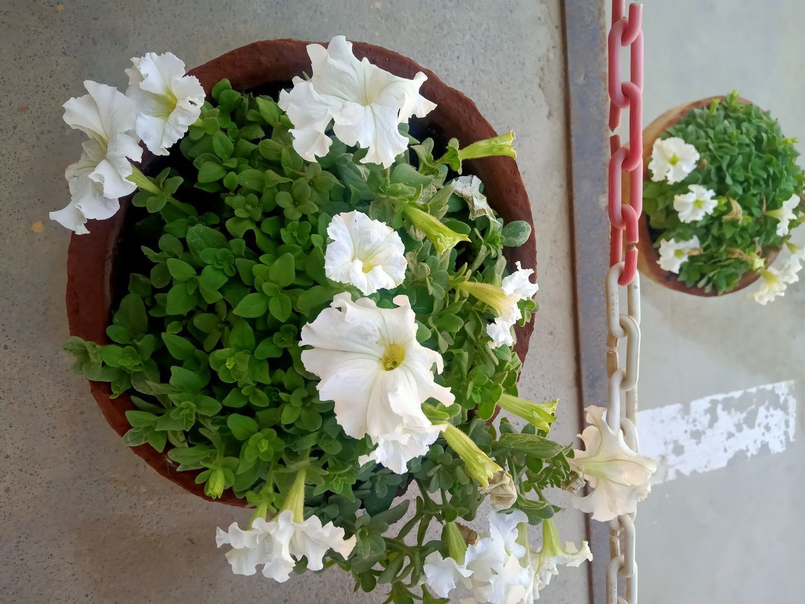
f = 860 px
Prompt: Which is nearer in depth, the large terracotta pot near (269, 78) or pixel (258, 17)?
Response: The large terracotta pot near (269, 78).

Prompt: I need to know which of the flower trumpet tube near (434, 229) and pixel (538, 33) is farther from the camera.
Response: Pixel (538, 33).

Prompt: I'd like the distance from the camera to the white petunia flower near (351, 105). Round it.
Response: 49 centimetres.

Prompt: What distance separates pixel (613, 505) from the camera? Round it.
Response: 59 centimetres.

